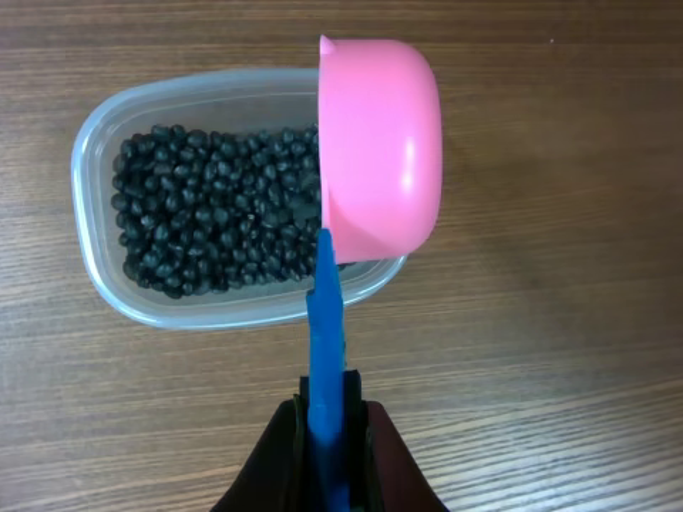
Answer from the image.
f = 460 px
Q1. How do pixel (588,26) and the pink scoop located at (380,148) compare, which is closer to the camera? Answer in a sentence.
A1. Pixel (588,26) and the pink scoop located at (380,148) differ in depth, and the closer of them is the pink scoop located at (380,148).

Q2. How far away does pixel (367,184) sit from the point where this was shot? A rough figure will do. Answer in a sentence.
A2. The depth of pixel (367,184) is 132 millimeters.

Q3. Compare the depth of pixel (376,420) and pixel (626,322); which is closer to the camera? Answer in a sentence.
A3. Measured from the camera, the closer of pixel (376,420) and pixel (626,322) is pixel (376,420).

Q4. Which is closer to the camera if you compare pixel (71,356) and pixel (268,315)? Answer in a sentence.
A4. In the depth comparison of pixel (71,356) and pixel (268,315), the closer one is pixel (268,315).

Q5. How far would I have to move to get from pixel (98,307) to pixel (588,26) in a straight line? A rough figure will do. Answer in a sentence.
A5. The Euclidean distance from pixel (98,307) to pixel (588,26) measures 384 millimeters.

Q6. How far from the camera would you say pixel (98,307) is? A rough figure will do. Answer in a sentence.
A6. From the viewpoint of this photo, pixel (98,307) is 276 millimeters away.

